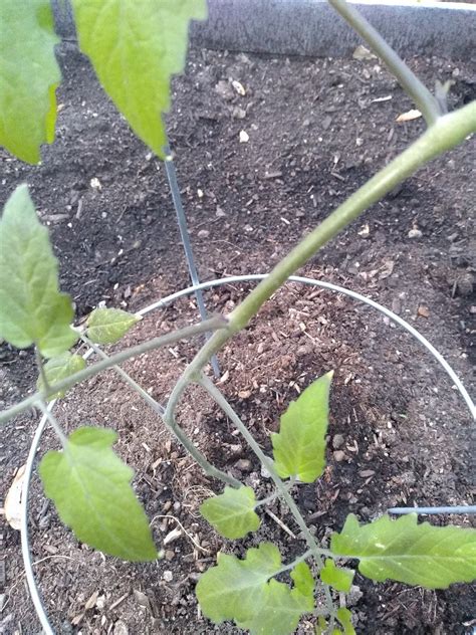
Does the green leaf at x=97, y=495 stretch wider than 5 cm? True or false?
false
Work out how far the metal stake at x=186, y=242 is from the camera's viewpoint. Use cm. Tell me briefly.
The depth is 64.5 cm.
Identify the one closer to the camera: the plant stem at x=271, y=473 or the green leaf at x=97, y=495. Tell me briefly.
Pretty sure it's the green leaf.
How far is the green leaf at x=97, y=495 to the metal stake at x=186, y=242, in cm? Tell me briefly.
My estimate is 29.1 cm.
